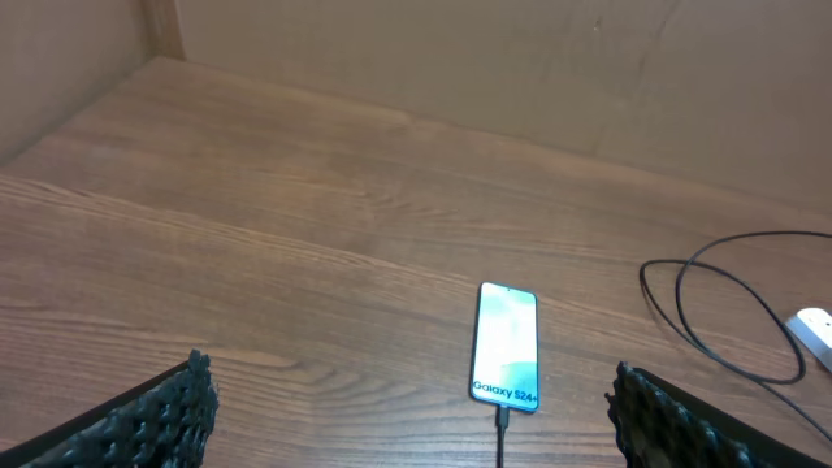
Along the approach direction, how far is the phone at pixel column 503, row 363 past the fingertips in centimeters? No need to be exact. Spell it out.
Answer: Twenty-nine centimetres
The phone at pixel column 503, row 363 — left of the gripper or not? True or false?
Answer: False
